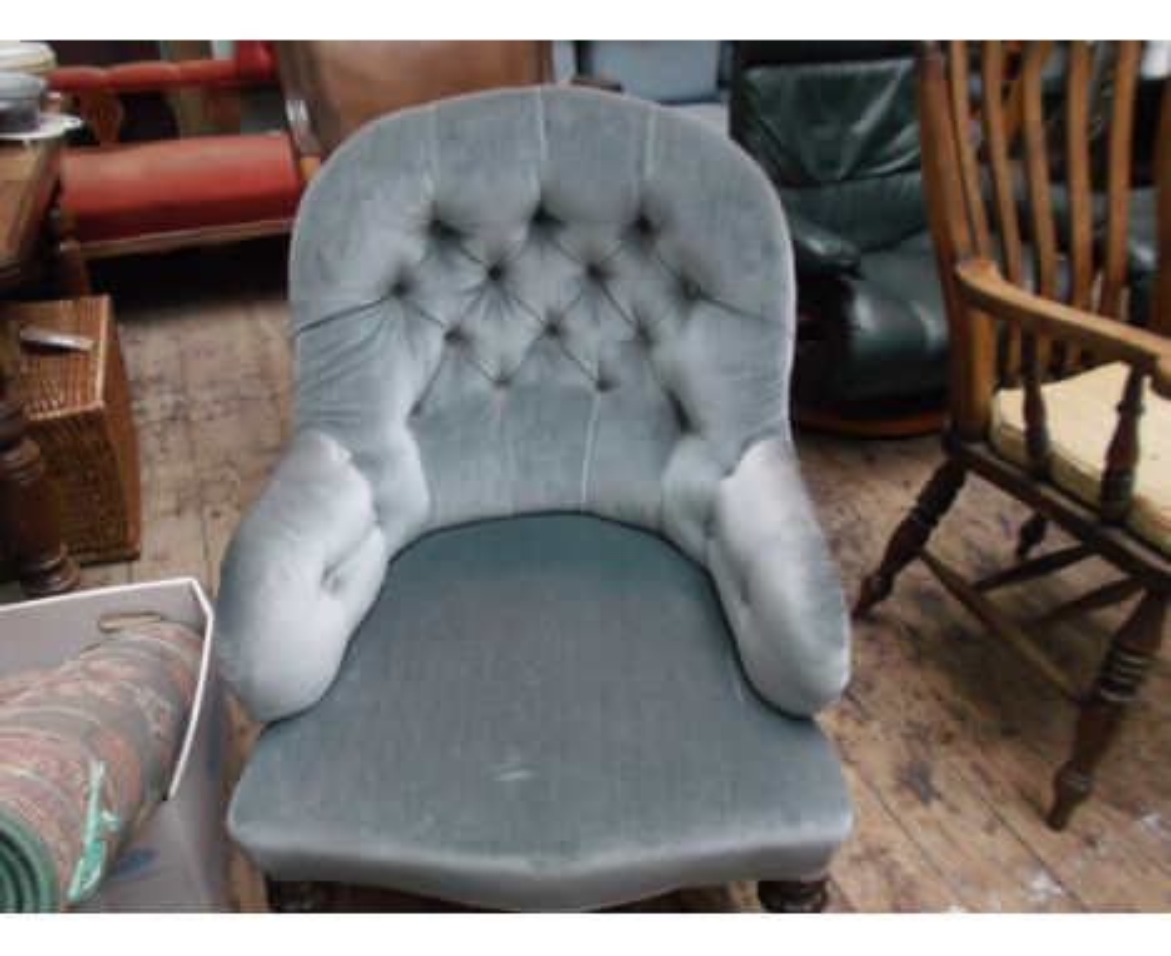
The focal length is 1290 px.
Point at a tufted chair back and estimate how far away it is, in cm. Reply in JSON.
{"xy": [541, 314], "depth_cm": 154.4}
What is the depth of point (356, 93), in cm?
238.7
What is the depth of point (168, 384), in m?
2.66
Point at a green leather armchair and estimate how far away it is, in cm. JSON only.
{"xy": [846, 218], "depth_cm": 246.1}
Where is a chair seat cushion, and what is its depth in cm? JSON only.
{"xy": [544, 737], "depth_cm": 128.6}
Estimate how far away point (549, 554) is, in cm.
151.7
